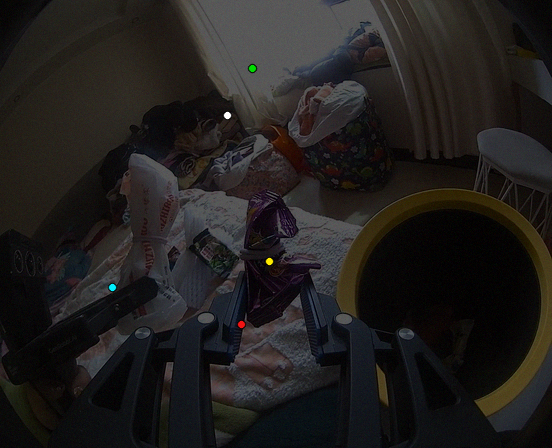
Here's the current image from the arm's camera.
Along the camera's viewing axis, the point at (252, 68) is 132 cm out.
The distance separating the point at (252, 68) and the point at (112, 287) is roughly 168 cm.
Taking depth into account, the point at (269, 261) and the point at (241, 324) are 4 cm apart.
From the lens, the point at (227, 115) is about 167 cm away.
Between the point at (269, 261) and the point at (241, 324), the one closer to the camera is the point at (241, 324).
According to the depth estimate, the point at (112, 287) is 49 cm from the camera.
